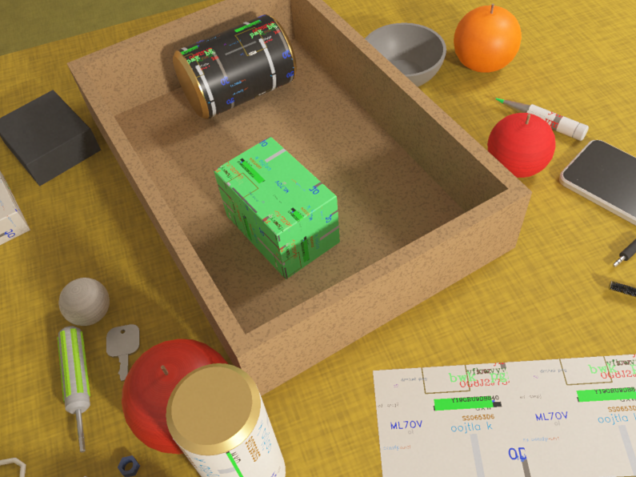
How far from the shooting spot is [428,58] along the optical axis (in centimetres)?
70.1

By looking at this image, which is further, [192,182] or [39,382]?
[192,182]

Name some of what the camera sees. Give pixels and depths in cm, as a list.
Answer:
- plug [627, 252]: 54.1 cm
- nut [126, 462]: 47.0 cm
- key [123, 346]: 52.8 cm
- ball [84, 302]: 51.8 cm

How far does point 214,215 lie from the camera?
603 mm

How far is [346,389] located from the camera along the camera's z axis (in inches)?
19.53

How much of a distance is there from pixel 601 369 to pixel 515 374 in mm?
65

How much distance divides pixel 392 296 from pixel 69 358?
0.851 ft

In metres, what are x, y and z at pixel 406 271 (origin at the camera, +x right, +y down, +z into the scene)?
(0.066, 0.025, 0.481)

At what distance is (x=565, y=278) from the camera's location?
54.0 centimetres

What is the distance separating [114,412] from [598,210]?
0.449 meters

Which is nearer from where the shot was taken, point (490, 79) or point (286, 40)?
point (286, 40)

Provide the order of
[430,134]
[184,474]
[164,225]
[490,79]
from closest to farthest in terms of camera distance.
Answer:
[184,474], [164,225], [430,134], [490,79]

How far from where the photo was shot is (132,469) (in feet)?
1.523

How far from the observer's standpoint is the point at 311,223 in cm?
52.4

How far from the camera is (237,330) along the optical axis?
0.448 meters

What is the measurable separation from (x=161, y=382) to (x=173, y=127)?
0.331 metres

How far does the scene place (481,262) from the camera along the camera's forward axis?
1.791ft

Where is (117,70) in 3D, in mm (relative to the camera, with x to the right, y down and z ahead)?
(-206, -173, 659)
